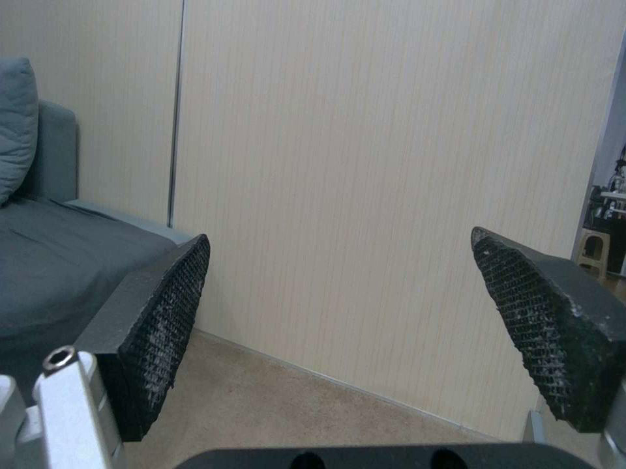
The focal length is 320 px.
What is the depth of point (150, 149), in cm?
118.5
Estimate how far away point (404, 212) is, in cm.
99.3
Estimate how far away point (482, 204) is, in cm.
93.4
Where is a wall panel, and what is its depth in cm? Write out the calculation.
Pixel: (390, 163)
Edges: (176, 199), (577, 219)
Apparent size = sqrt((577 - 176)^2 + (219 - 199)^2) = 401 px
True size: about 128.3 cm
Distance = focal length * true size / apparent size = 320 * 128.3 / 401 = 102.4 cm
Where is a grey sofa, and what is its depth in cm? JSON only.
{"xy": [59, 273], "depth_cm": 71.5}
